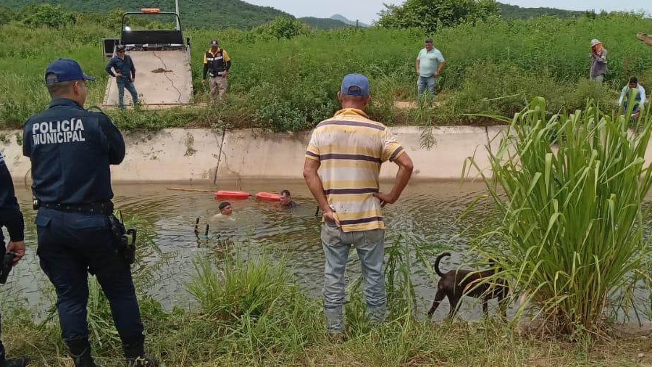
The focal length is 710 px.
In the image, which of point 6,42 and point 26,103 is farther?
point 6,42

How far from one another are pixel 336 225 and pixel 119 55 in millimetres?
12139

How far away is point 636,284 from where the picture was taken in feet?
17.4

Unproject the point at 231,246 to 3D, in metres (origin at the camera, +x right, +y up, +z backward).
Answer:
(-1.04, -0.69, -7.92)

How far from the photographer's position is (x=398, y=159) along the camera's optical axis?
466cm

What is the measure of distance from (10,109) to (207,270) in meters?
11.7

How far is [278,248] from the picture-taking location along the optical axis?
28.7ft

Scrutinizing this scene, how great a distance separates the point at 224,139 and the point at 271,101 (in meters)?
1.23

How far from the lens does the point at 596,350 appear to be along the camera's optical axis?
4.49 meters

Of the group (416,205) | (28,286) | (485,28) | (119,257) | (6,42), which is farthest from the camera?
(6,42)

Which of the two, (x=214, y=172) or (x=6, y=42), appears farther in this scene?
(x=6, y=42)

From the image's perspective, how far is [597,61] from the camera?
15.7 meters

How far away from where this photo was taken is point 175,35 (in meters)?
18.3

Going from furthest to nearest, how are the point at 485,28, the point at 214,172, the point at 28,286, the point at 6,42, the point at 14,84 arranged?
the point at 6,42 → the point at 485,28 → the point at 14,84 → the point at 214,172 → the point at 28,286

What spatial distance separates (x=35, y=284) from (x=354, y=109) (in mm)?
3980

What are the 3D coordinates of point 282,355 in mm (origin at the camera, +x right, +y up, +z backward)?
(-265, -1045, -4355)

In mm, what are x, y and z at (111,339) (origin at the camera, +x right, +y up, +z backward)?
(-1396, -1012, -4687)

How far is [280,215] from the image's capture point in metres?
10.8

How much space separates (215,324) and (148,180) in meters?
9.60

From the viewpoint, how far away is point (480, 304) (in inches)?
216

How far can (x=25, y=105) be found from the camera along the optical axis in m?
15.1

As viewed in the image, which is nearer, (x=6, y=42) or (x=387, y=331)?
(x=387, y=331)

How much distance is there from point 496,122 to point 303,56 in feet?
15.8
